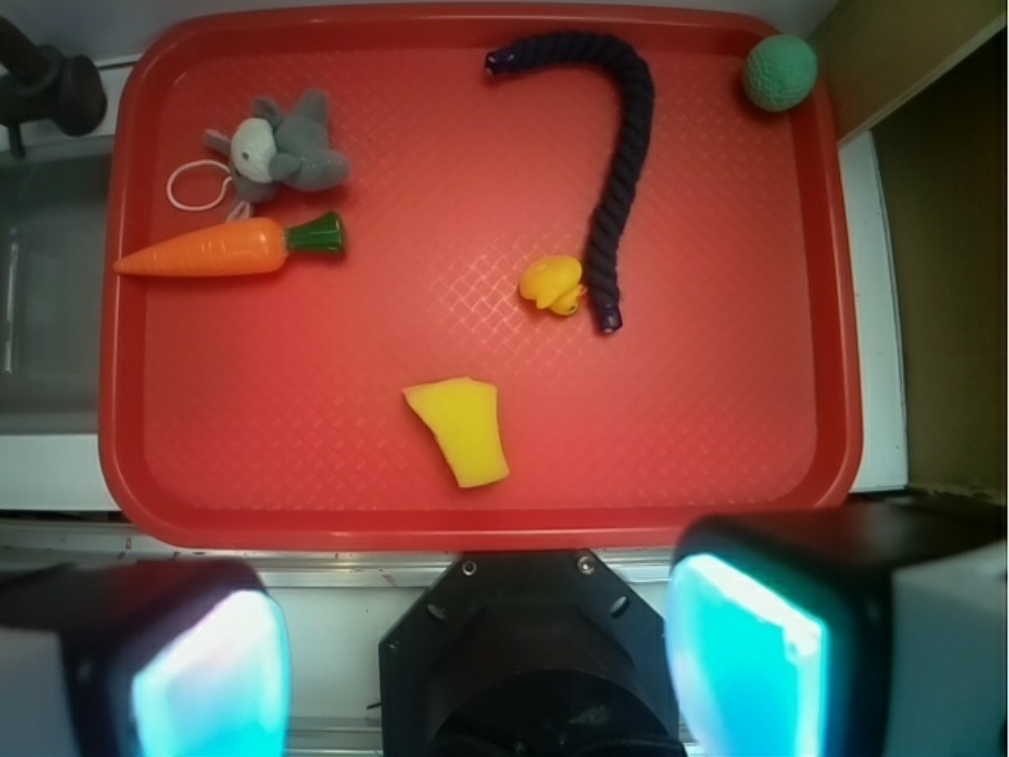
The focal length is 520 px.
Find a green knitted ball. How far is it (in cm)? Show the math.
Position in the image: (781, 71)
Edges: (780, 35), (780, 111)
Size in the image = 111 - 35 = 76 px
Physical size: about 4.2 cm
Distance from the camera = focal length * physical size / size in the image = 520 * 4.2 / 76 = 28.7 cm
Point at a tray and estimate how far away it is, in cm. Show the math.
Position in the image: (475, 505)
Edges: (106, 278), (848, 278)
Size in the image = 848 - 106 = 742 px
Physical size: about 41.5 cm
Distance from the camera = focal length * physical size / size in the image = 520 * 41.5 / 742 = 29.1 cm
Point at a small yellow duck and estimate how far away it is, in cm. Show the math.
Position in the image: (551, 284)
Edges: (519, 286), (582, 286)
Size in the image = 582 - 519 = 63 px
Physical size: about 3.4 cm
Distance from the camera = focal length * physical size / size in the image = 520 * 3.4 / 63 = 28.1 cm
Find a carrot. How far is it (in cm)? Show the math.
Position in the image: (229, 246)
Edges: (125, 256), (345, 239)
Size in the image = sqrt((345 - 125)^2 + (256 - 239)^2) = 221 px
Physical size: about 12.3 cm
Distance from the camera = focal length * physical size / size in the image = 520 * 12.3 / 221 = 28.9 cm
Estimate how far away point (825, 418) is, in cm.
28.3
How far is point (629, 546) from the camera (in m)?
0.27
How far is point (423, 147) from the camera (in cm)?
30.1
